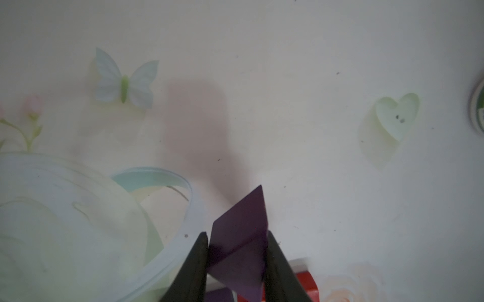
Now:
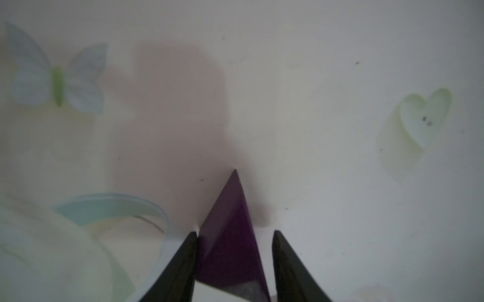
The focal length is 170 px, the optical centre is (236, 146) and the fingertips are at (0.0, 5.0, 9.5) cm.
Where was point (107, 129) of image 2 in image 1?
[153, 120]
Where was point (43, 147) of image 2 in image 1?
[109, 131]
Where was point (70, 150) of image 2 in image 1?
[127, 133]
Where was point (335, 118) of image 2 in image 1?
[322, 115]
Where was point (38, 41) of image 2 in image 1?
[115, 59]
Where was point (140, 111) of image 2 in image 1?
[177, 107]
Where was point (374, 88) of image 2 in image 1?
[353, 92]
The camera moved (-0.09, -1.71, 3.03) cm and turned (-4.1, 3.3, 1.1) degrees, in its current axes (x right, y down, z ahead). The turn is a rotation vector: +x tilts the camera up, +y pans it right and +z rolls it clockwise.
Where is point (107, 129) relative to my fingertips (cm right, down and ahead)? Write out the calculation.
In image 1: (153, 120)
Lens distortion: small
Corrected for the turn = (153, 120) rotated by (4.1, -3.3, -1.1) degrees = (139, 108)
Shift in x = 139 - 107 = 32 px
Pixels from centre = 139 - 236 = -97 px
Depth = (focal length * move right - pixels from centre * move ahead) / shift = (170 * (-0.09) - (-97) * 3.03) / 32 = (-15.3 - (-293.91)) / 32 = 278.61 / 32 = 8.7 cm
Right of the camera = (x - centre x) * depth / focal length = (107 - 236) * 8.7 / 170 = -6.6 cm
Down from the camera = (y - centre y) * depth / focal length = (129 - 146) * 8.7 / 170 = -0.9 cm
Offset = (right, down, depth) - fingertips = (-6.6, -0.9, 8.7) - (0.0, 5.0, 9.5) = (-6.6, -5.9, -0.8) cm
Would closing now pinch that exact spot? no
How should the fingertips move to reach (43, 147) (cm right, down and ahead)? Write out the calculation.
In image 1: (109, 131)
Lens distortion: small
Corrected for the turn = (109, 131) rotated by (4.1, -3.3, -1.1) degrees = (91, 120)
Shift in x = 91 - 43 = 48 px
Pixels from centre = 91 - 236 = -145 px
Depth = (focal length * move right - pixels from centre * move ahead) / shift = (170 * (-0.09) - (-145) * 3.03) / 48 = (-15.3 - (-439.35)) / 48 = 424.05 / 48 = 8.8 cm
Right of the camera = (x - centre x) * depth / focal length = (43 - 236) * 8.8 / 170 = -10.0 cm
Down from the camera = (y - centre y) * depth / focal length = (147 - 146) * 8.8 / 170 = 0.1 cm
Offset = (right, down, depth) - fingertips = (-10.0, 0.1, 8.8) - (0.0, 5.0, 9.5) = (-10.0, -4.9, -0.7) cm
Would closing now pinch that exact spot? no
